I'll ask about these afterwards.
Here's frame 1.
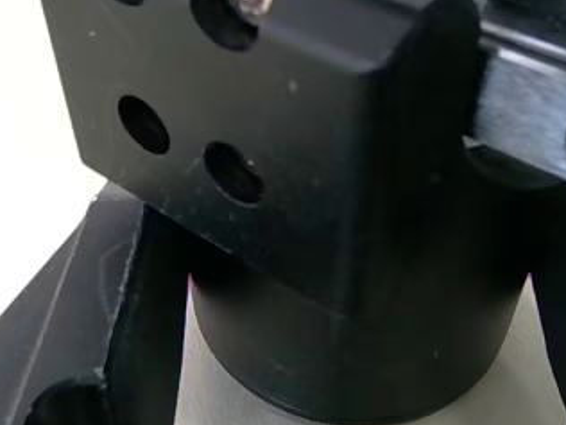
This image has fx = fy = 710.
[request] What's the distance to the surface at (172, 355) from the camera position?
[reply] The range from the camera to the surface at (172, 355) is 79 mm.
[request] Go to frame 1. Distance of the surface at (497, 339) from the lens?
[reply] Measured from the camera, the surface at (497, 339) is 91 mm away.
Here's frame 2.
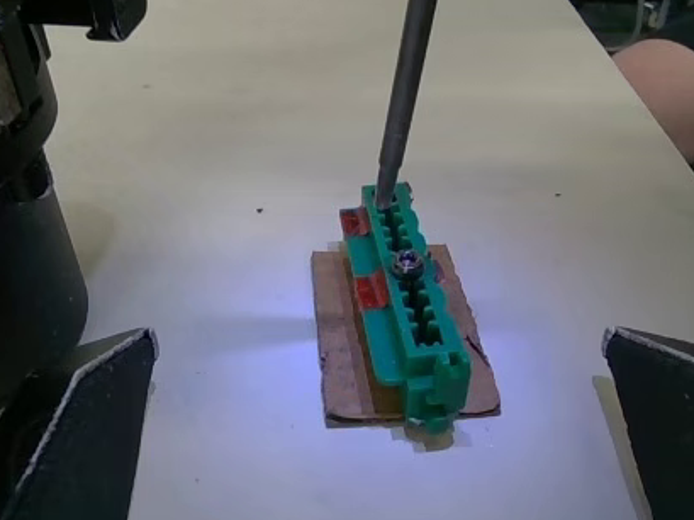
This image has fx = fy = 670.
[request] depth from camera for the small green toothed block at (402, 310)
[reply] The small green toothed block at (402, 310) sits 103 mm from the camera.
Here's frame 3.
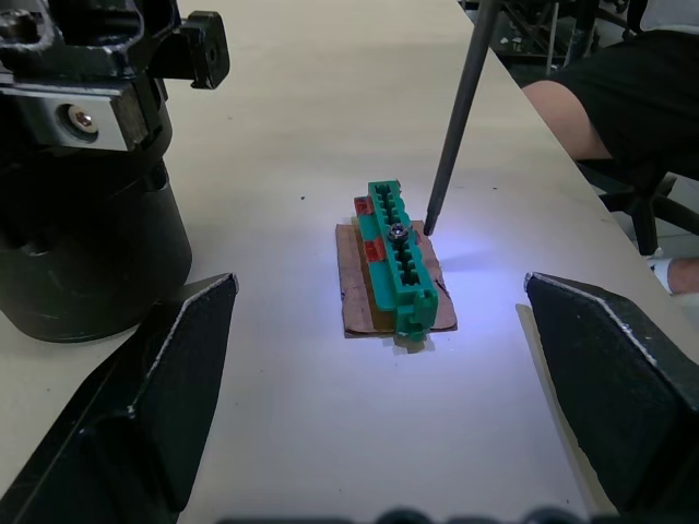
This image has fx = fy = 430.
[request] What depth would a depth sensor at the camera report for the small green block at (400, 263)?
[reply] The small green block at (400, 263) is at a depth of 103 mm.
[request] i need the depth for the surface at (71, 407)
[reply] Along the camera's viewing axis, the surface at (71, 407) is 60 mm out.
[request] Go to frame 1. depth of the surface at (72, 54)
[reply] The distance from the camera to the surface at (72, 54) comes out to 63 mm.
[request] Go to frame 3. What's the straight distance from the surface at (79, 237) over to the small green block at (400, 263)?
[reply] The real-world distance between the surface at (79, 237) and the small green block at (400, 263) is approximately 68 mm.
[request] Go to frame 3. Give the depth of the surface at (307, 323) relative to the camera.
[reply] Looking through the camera, the surface at (307, 323) is about 107 mm away.
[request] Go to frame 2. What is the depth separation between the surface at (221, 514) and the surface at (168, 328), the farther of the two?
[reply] Seen from the camera, the surface at (168, 328) lies further off than the surface at (221, 514) by about 27 mm.
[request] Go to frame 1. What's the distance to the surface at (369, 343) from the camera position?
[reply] In camera coordinates, the surface at (369, 343) has a depth of 77 mm.
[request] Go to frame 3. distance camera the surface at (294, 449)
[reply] The depth at the surface at (294, 449) is 86 mm.
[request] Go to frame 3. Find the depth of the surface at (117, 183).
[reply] From where the picture was taken, the surface at (117, 183) is about 81 mm away.
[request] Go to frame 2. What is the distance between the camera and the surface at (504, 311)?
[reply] The depth of the surface at (504, 311) is 121 mm.
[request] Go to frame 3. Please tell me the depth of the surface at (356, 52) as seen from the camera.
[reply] The depth at the surface at (356, 52) is 237 mm.
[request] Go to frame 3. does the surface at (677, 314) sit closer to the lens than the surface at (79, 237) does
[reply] no
